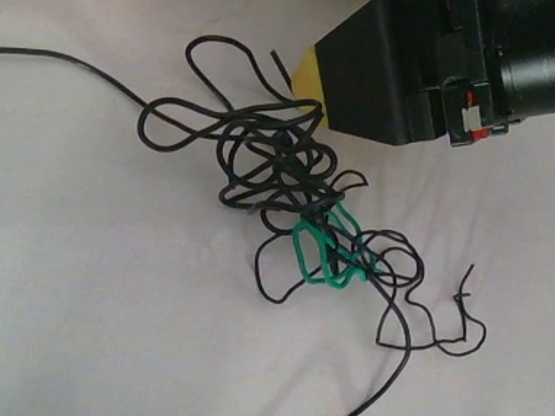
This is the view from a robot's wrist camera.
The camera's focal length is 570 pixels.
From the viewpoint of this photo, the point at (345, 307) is 29 centimetres away.
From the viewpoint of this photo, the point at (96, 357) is 24 centimetres away.
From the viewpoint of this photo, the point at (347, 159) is 32 centimetres away.
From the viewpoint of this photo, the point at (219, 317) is 27 centimetres away.
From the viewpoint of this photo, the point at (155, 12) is 30 centimetres away.
